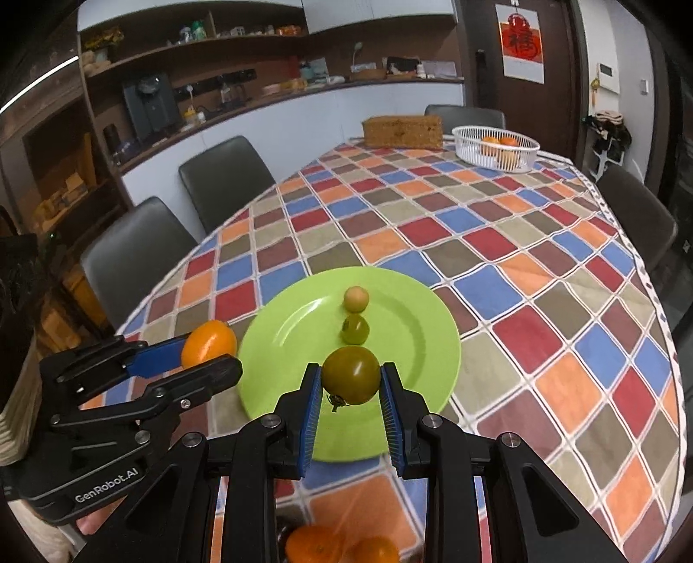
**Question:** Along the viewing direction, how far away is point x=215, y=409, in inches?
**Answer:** I'd say 9.4 inches.

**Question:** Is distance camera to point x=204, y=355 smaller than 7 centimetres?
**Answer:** no

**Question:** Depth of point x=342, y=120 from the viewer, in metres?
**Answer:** 1.667 metres, roughly.

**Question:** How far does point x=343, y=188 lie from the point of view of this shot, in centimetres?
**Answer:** Point x=343, y=188 sits about 56.1 centimetres away.

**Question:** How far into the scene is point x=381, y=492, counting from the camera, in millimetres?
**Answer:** 167 millimetres.

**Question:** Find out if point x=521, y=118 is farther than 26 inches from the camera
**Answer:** yes

